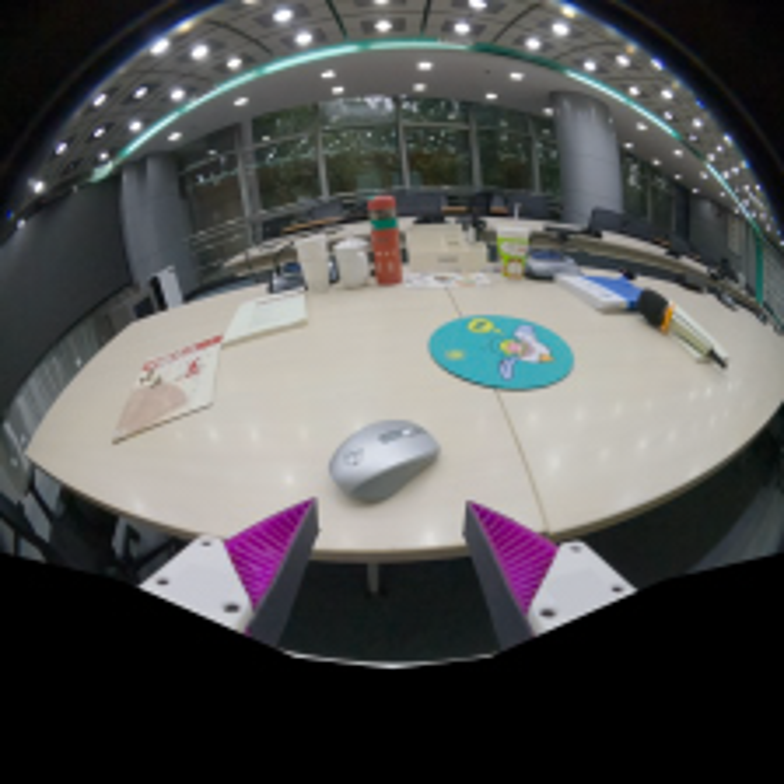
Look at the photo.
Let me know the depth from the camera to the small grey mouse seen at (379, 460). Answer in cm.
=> It's roughly 24.2 cm from the lens.
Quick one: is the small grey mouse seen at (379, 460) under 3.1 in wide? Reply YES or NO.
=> YES
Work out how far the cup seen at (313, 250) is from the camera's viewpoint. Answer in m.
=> I'd say 0.661 m.
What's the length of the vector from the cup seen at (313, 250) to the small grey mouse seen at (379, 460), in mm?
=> Somewhere around 601 mm.
